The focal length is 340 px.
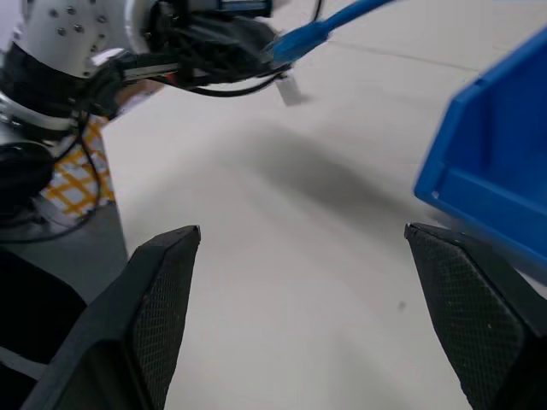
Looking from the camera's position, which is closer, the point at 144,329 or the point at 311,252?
the point at 144,329

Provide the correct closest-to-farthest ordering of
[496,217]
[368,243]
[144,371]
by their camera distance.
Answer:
[144,371] → [496,217] → [368,243]

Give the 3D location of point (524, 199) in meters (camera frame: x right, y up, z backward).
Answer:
(0.128, 0.003, -0.167)

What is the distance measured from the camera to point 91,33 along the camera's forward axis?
0.234m

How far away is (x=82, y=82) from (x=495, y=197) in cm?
29.3

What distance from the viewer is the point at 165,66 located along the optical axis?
8.52 inches

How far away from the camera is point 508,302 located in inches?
2.40

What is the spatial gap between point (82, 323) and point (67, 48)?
252 mm

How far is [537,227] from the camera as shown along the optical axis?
6.42 inches

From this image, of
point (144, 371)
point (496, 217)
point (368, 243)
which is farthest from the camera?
point (368, 243)

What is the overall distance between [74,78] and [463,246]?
286mm

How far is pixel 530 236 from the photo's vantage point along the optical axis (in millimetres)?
166

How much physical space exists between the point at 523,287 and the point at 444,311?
21mm

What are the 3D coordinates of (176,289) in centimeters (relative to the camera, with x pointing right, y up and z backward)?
(-2.2, -2.0, -8.0)

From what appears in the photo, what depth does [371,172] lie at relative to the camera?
0.289 m

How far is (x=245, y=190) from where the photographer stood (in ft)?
1.114

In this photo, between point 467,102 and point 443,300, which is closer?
point 443,300

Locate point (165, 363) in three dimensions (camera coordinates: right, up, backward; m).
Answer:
(-0.022, -0.034, -0.071)

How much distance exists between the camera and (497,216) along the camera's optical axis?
0.580 feet

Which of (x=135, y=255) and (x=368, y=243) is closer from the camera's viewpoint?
(x=135, y=255)

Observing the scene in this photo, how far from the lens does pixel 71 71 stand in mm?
252

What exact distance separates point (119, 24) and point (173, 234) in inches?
7.60

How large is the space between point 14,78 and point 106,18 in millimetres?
94
